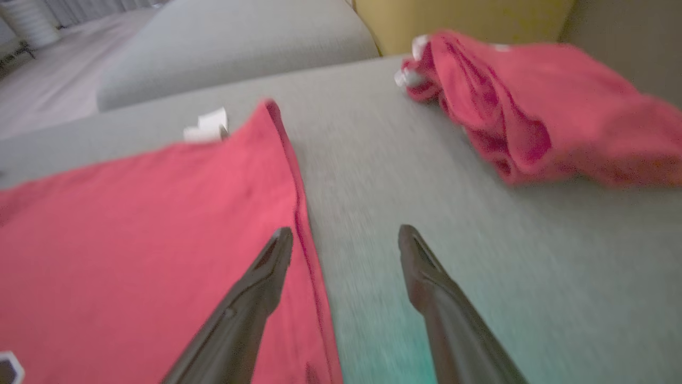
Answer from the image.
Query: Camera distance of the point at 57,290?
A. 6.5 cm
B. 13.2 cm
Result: B.
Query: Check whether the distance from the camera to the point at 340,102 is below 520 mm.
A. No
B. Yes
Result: B.
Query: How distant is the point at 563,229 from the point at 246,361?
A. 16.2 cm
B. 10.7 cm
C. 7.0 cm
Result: A.
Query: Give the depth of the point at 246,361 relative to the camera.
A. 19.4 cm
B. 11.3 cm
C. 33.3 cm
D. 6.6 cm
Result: D.
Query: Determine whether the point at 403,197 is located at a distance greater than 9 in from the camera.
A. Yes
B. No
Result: B.
